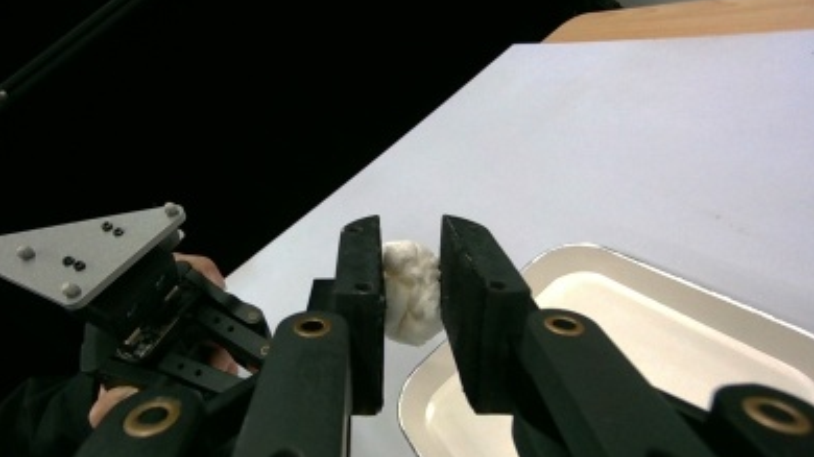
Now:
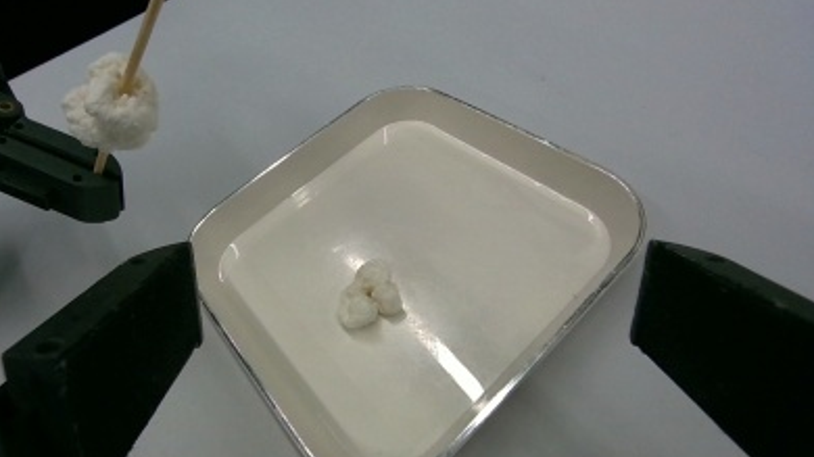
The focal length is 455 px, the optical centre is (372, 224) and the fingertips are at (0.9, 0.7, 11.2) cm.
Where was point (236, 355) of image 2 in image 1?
out of view
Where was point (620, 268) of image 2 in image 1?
out of view
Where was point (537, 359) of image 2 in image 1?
out of view
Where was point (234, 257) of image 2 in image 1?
[433, 408]
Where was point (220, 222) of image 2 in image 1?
[422, 380]
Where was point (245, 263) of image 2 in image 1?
[443, 412]
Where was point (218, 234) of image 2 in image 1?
[422, 389]
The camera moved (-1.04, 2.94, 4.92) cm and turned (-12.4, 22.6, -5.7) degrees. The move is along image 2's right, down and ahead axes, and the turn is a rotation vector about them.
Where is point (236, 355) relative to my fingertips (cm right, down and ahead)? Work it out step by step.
In image 1: out of view, so can't triangulate
Depth by eye ≈ 16.5 cm
Right of the camera = (x − centre x) × depth ÷ focal length = (236 − 372) × 16.5 ÷ 455 = -4.9 cm
Down from the camera = (y − centre y) × depth ÷ focal length = (355 − 224) × 16.5 ÷ 455 = 4.8 cm
Offset = (right, down, depth) − fingertips = (-4.9, 4.8, 16.5) − (0.9, 0.7, 11.2) = (-5.8, 4.1, 5.3) cm
Is that point where the fingertips would close? no
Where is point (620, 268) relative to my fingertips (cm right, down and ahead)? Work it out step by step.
In image 1: out of view, so can't triangulate
Depth by eye ≈ 15.0 cm
Right of the camera = (x − centre x) × depth ÷ focal length = (620 − 372) × 15.0 ÷ 455 = 8.2 cm
Down from the camera = (y − centre y) × depth ÷ focal length = (268 − 224) × 15.0 ÷ 455 = 1.5 cm
Offset = (right, down, depth) − fingertips = (8.2, 1.5, 15.0) − (0.9, 0.7, 11.2) = (7.3, 0.8, 3.8) cm
Is that point where the fingertips would close? no
